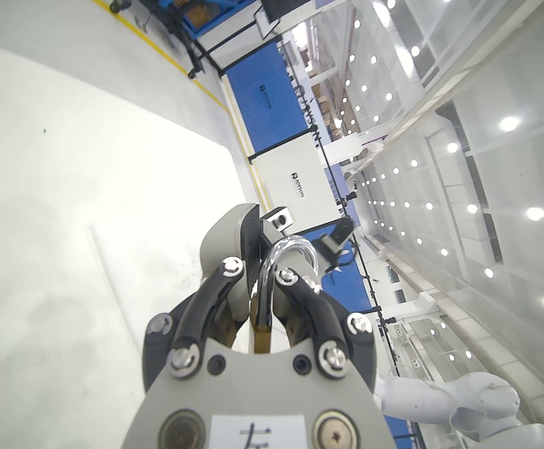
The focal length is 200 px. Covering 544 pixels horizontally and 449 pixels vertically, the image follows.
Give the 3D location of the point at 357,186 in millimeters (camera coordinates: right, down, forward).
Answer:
(3218, -1325, 6987)

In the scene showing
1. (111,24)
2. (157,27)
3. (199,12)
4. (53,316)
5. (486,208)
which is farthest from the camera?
(486,208)

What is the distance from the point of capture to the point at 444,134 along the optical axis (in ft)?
13.613

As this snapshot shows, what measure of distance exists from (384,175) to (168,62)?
6.758 meters

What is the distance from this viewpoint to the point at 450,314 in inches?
191.60

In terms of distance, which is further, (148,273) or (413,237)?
(413,237)

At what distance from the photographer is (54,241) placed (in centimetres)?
20.1

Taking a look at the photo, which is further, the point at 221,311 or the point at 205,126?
the point at 205,126

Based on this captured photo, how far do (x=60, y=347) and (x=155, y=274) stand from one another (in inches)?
5.47

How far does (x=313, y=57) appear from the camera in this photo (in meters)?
5.741

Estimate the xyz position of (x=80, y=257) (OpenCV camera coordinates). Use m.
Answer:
(-0.209, 0.038, 0.221)

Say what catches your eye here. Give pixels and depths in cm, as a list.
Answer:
- silver shackle (272,263): 11.1 cm

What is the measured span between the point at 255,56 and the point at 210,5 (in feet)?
3.189

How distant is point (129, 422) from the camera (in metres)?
0.213

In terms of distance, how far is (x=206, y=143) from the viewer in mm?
589

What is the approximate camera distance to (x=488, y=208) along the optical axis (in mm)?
3764

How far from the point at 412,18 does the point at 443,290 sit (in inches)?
256.66

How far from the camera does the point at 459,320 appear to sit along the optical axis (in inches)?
183.09
